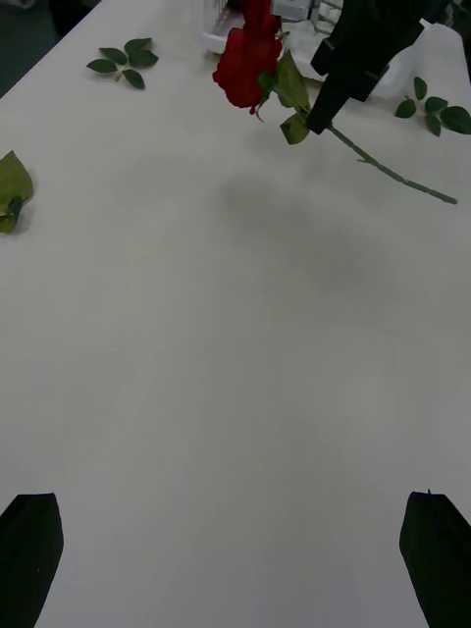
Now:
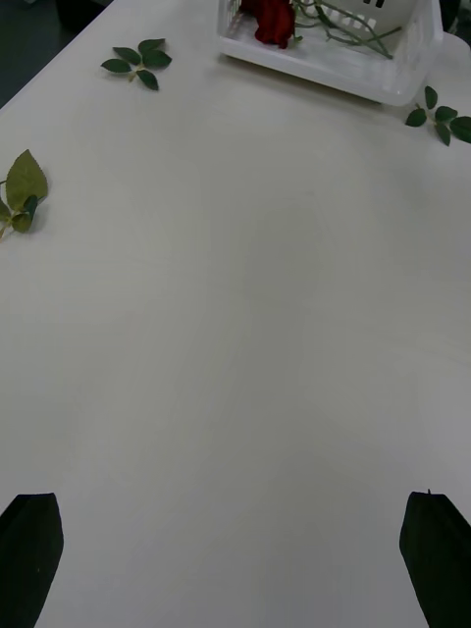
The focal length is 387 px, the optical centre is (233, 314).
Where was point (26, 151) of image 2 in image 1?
[11, 153]
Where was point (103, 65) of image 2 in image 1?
[89, 65]
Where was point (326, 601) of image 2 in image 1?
[311, 595]
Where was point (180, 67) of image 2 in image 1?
[166, 65]
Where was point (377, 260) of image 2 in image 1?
[365, 252]
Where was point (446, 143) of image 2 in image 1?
[437, 134]
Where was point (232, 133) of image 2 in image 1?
[218, 130]
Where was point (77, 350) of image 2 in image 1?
[61, 349]
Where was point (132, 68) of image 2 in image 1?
[118, 67]
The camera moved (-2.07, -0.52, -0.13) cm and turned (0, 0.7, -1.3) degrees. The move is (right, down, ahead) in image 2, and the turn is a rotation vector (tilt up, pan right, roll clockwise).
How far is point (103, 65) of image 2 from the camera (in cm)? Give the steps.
Match in image 1: (89, 65)
Lens distortion: small
With the camera's turn undone = (89, 65) rotated by (0, -0.7, 1.3) degrees = (89, 61)
Disparity in x = 89 - 103 = -14 px
Pixels from centre = 89 - 233 = -144 px
Depth = (focal length * move right - pixels from centre * move ahead) / disparity = (387 * (-2.07) - (-144) * (-0.13)) / (-14) = (-801.09 - 18.72) / (-14) = -819.81 / (-14) = 58.6 cm
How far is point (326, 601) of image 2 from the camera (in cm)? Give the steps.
Match in image 1: (311, 595)
Lens distortion: too large to triangulate
Depth by eye ≈ 29.5 cm
